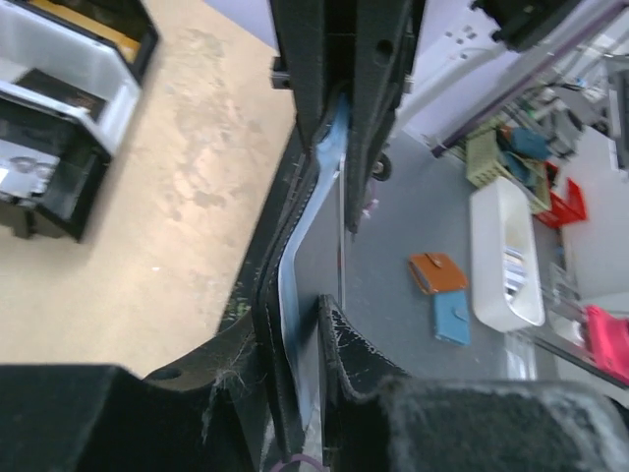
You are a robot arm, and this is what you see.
For the log: distance between the tray seen at (108, 93) and the spot at (211, 153)? 15.5 centimeters
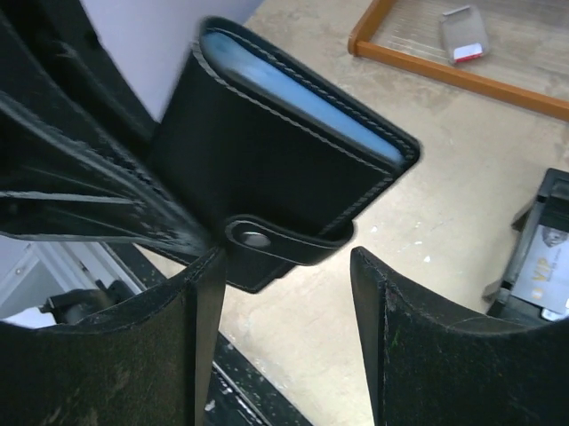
For the log: distance between the spot at (463, 326) and the card holder seen at (276, 151)? 6.6 centimeters
